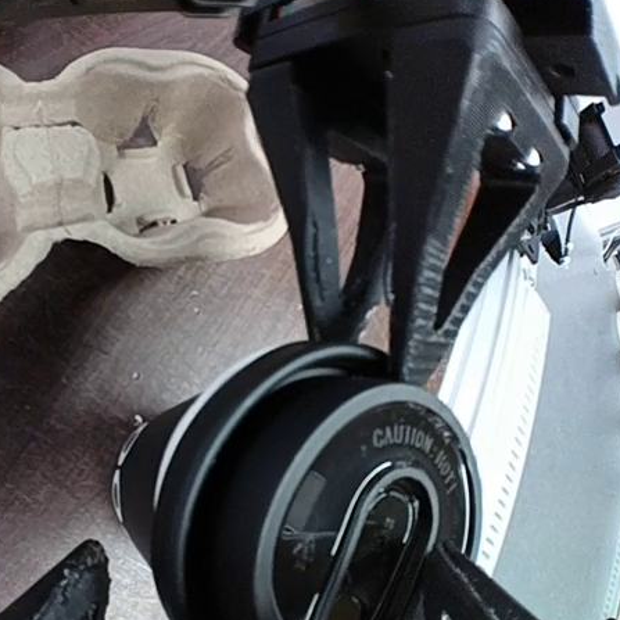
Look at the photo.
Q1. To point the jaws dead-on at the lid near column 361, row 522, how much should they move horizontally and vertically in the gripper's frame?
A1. 1.9 cm to the right, then 1.6 cm up.

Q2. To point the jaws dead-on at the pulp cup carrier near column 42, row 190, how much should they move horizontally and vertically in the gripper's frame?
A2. 8.0 cm to the left, then 7.0 cm up.

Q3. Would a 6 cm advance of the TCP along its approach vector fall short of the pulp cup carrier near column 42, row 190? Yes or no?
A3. Yes.

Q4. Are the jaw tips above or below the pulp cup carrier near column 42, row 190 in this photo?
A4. Below.

